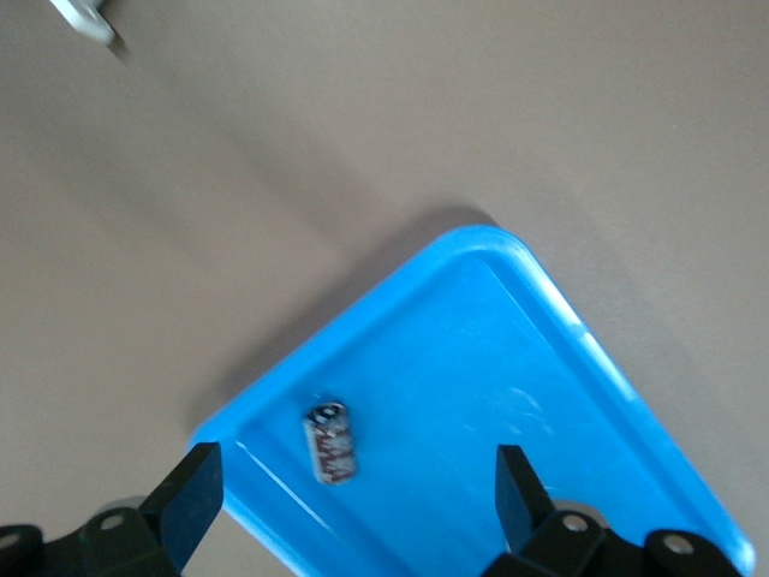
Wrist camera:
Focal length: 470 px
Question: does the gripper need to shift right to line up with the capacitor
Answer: No

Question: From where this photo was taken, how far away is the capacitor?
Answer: About 29.6 cm.

